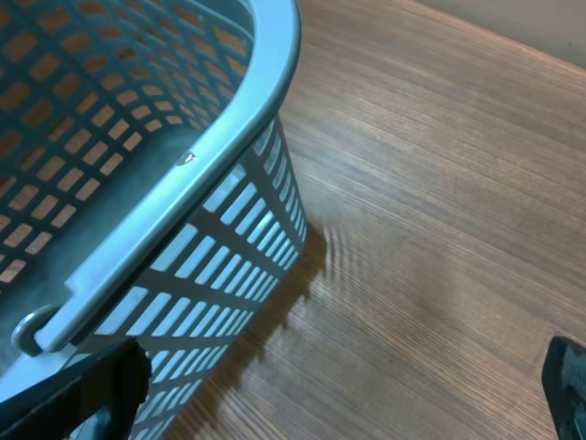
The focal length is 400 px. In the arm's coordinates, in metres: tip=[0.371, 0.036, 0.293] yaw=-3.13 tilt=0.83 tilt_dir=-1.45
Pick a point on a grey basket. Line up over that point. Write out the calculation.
Grey basket: at (129, 224)
Where the gripper would land: (381, 369)
Error right in the picture ~ -0.080 m
Error up in the picture ~ 0.046 m
Picture right, in the arm's axes = (cos(yaw), sin(yaw)) = (cos(-3.13), sin(-3.13)) = (-1.000, -0.012)
Picture up, in the arm's axes = (-sin(yaw), cos(yaw)) = (0.012, -1.000)
Move = error right * picture right + error up * picture up = -0.080 * (-1.000, -0.012) + 0.046 * (0.012, -1.000) = (0.081, -0.045) m
Goal = tip + move = (0.371, 0.036) + (0.081, -0.045) = (0.452, -0.009) m
Distance to move = sqrt(0.081**2 + (-0.045)**2) = 0.093 m
Already lined up (within 0.02 m)? 0.093 >= 0.02, so no
